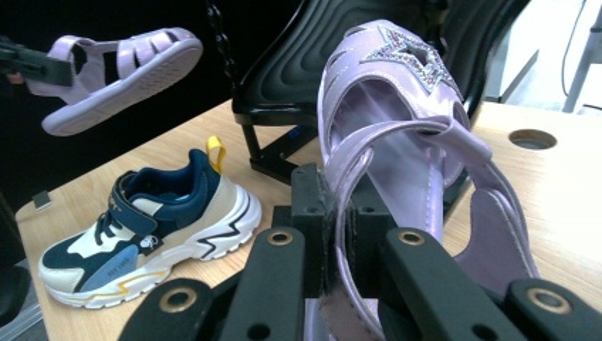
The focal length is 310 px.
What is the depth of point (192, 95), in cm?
77.6
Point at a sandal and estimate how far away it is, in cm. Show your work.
Pixel: (159, 53)
Edges: (48, 96), (183, 28)
Size in pixels = √((183 - 48)² + (96 - 28)²) = 151 px
True size ≈ 14.3 cm
Distance = focal length · true size / size in pixels = 310 · 14.3 / 151 = 29.4 cm
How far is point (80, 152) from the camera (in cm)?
70.6
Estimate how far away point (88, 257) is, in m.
0.291
